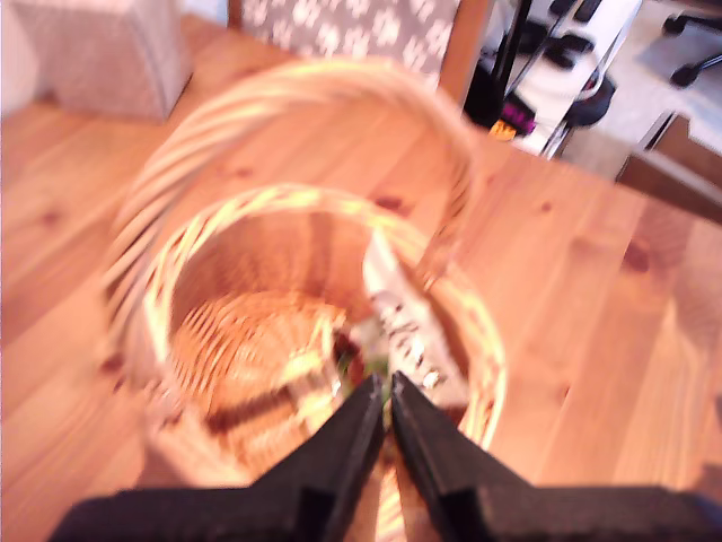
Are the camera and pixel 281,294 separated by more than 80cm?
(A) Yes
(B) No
B
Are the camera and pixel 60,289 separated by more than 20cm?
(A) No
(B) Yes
B
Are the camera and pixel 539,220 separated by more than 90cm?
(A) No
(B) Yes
A
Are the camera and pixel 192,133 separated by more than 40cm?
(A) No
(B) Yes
A
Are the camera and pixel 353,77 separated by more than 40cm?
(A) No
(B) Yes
A
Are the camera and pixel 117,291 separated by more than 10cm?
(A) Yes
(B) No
A
